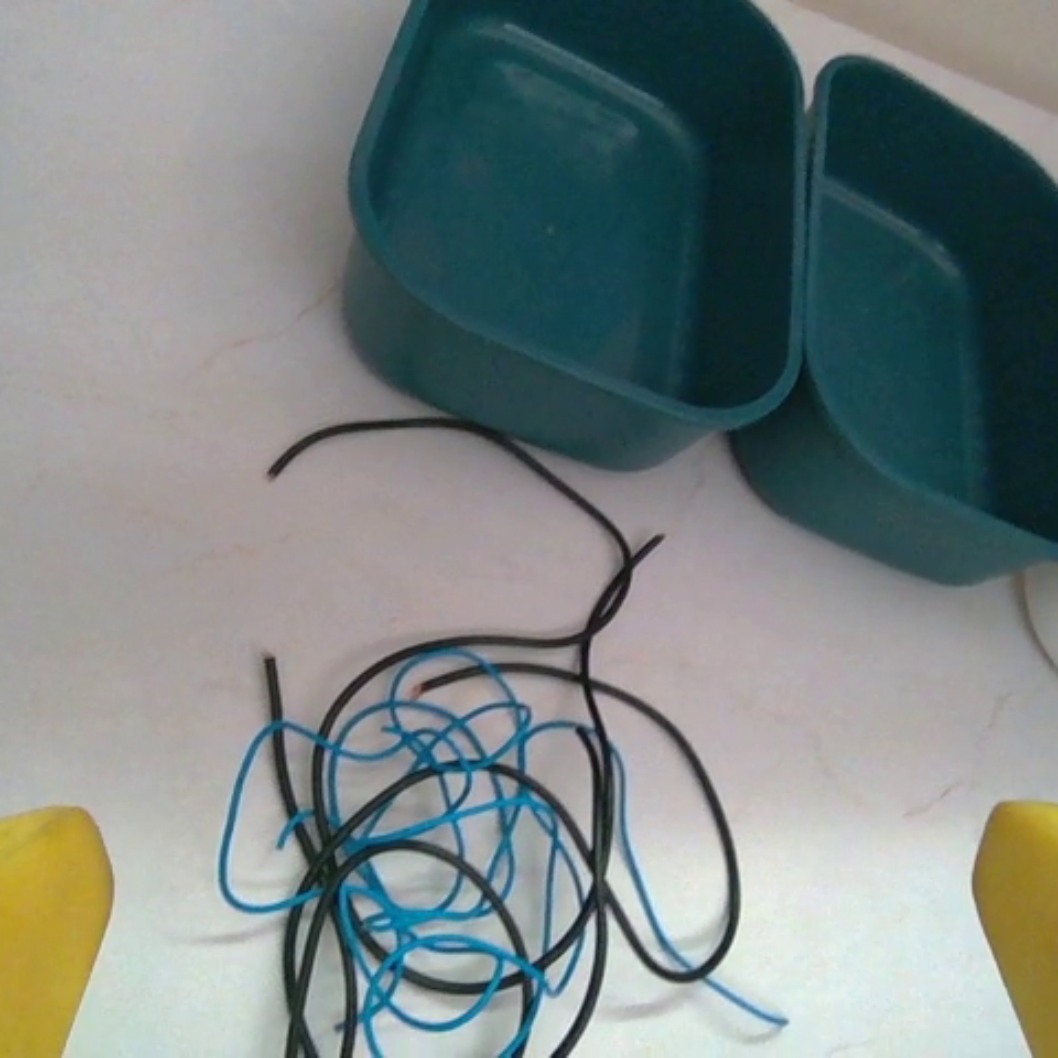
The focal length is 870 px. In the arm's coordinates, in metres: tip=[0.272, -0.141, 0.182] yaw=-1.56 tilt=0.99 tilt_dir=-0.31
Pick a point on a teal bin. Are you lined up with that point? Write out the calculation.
Teal bin: at (576, 181)
Going straight down, the gripper lands at: (278, 918)
Gap right in the picture ≈ 0.094 m
Gap up in the picture ≈ 0.301 m
Picture right, in the arm's axes = (cos(yaw), sin(yaw)) = (cos(-1.56), sin(-1.56)) = (0.011, -1.000)
Picture up, in the arm's axes = (-sin(yaw), cos(yaw)) = (1.000, 0.011)
Move = gap right × picture right + gap up × picture up = 0.094 × (0.011, -1.000) + 0.301 × (1.000, 0.011) = (0.302, -0.091) m
Target = tip + move = (0.272, -0.141) + (0.302, -0.091) = (0.574, -0.232) m
Length of the move = √(0.302² + (-0.091)²) = 0.315 m
Lined up (within 0.02 m)? 0.315 ≥ 0.02, so no
